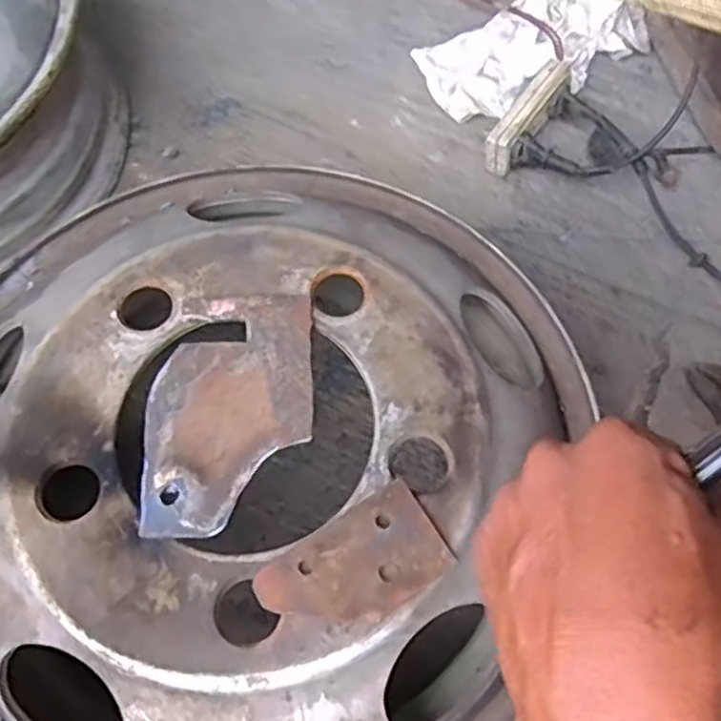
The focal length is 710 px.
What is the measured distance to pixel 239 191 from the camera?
53.7 cm

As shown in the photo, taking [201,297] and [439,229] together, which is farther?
[439,229]

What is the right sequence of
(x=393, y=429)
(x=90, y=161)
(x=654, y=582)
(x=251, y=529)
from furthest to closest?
(x=90, y=161) > (x=251, y=529) > (x=393, y=429) > (x=654, y=582)

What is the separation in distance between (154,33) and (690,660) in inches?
33.45

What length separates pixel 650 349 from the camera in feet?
2.24

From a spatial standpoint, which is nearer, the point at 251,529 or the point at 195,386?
the point at 195,386

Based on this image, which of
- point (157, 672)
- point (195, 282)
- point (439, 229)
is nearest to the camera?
point (157, 672)

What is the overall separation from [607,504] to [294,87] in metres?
0.71

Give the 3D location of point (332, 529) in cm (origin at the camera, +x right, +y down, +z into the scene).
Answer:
(-1.5, 9.2, 38.7)

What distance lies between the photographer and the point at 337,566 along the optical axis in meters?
0.38

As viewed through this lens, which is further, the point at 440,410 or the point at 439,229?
the point at 439,229

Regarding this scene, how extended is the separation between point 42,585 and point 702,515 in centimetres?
32.5

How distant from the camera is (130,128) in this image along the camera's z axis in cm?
76.8

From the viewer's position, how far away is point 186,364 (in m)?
0.42

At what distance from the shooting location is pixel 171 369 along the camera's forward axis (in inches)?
16.68

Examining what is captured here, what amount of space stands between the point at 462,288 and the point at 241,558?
0.22 meters

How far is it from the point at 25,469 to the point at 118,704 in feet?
0.45

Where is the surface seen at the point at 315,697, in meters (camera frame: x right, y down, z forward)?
(-0.023, 0.171, 0.362)

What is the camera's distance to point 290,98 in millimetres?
807

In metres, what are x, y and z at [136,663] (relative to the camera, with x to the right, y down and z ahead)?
(-0.113, 0.154, 0.361)

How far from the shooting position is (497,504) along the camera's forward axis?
24.5cm

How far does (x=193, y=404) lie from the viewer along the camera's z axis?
415 mm

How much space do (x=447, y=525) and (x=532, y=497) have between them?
0.16 metres
